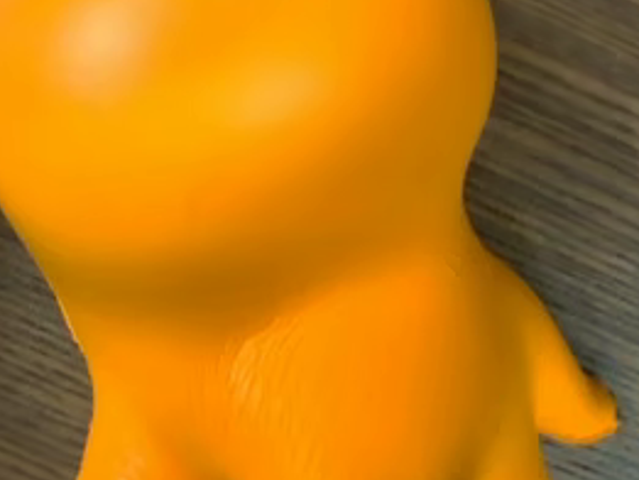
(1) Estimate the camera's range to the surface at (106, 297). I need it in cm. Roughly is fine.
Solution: Close to 9 cm.
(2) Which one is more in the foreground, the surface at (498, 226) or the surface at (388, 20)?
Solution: The surface at (388, 20) is nearer the lens.
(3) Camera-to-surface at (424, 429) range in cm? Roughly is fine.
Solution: I'd say 8 cm.
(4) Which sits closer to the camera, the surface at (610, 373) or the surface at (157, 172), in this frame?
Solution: I'd say the surface at (157, 172).
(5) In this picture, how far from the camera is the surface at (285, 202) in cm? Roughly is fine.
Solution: It's about 8 cm away.
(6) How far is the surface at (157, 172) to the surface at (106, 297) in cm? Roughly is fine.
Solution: Best guess: 2 cm.
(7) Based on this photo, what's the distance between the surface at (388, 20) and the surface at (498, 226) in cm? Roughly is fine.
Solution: It comes to 6 cm.
